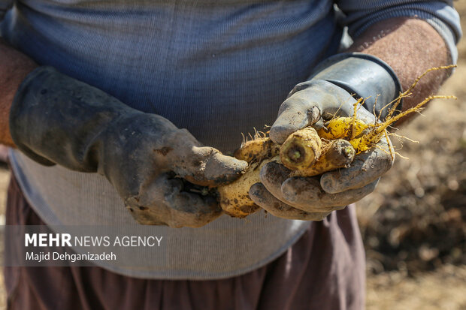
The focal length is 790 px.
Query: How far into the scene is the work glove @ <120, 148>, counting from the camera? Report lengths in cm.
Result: Roughly 87.0 cm.
